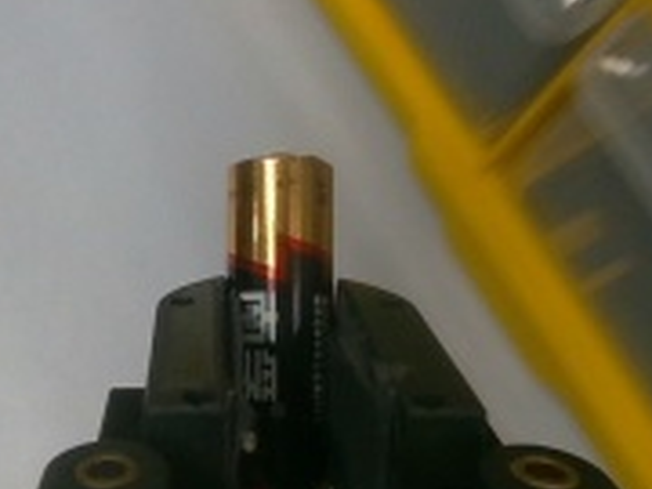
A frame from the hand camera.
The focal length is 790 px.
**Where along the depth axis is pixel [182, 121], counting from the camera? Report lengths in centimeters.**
25.1 centimeters

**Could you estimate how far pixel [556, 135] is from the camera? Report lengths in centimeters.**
19.9 centimeters

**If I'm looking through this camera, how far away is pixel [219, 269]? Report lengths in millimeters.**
239 millimeters

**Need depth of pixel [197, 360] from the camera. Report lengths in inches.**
3.0 inches

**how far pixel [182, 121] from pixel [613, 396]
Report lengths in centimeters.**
14.9 centimeters

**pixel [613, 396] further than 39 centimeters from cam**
no

